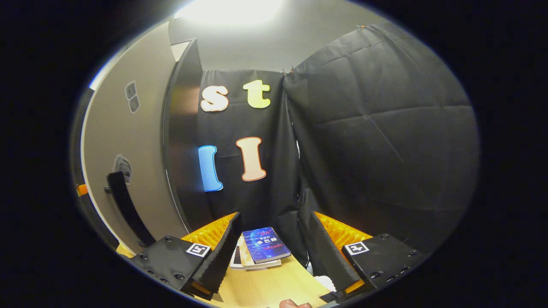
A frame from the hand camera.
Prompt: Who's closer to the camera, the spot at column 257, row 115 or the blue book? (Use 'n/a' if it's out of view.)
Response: the blue book

